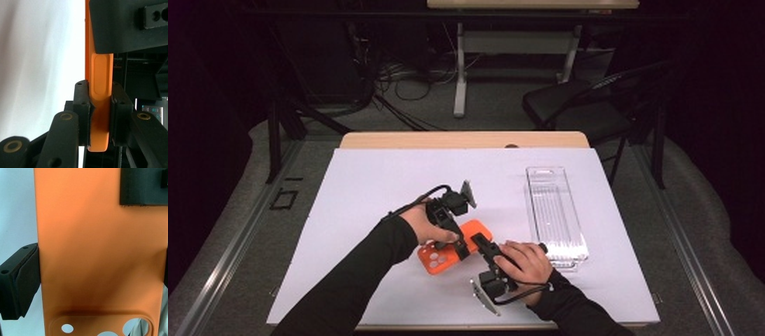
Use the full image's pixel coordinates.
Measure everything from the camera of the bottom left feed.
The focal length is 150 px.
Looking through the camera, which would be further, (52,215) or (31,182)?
(31,182)

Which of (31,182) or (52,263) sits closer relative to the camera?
(52,263)

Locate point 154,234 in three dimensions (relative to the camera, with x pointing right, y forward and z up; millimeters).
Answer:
(38, 79, 9)

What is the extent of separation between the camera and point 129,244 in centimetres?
8.0

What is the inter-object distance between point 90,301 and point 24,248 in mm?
48

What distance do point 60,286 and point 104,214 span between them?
0.151ft

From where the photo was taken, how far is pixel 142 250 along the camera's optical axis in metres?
0.08

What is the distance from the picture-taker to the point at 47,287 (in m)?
0.09

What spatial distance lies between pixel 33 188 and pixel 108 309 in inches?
5.06

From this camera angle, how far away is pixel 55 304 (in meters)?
0.09

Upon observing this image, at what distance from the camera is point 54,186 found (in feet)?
0.25

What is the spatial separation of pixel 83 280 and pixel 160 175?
0.07 meters

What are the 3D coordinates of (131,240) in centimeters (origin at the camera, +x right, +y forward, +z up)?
(2.5, 8.0, 0.6)

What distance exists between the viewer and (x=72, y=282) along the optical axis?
0.09m

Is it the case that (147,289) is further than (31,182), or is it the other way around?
(31,182)

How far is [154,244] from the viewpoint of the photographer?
80mm

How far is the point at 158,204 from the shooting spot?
2.94 inches

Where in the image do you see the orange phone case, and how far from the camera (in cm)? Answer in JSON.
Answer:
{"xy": [101, 244], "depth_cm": 8.1}
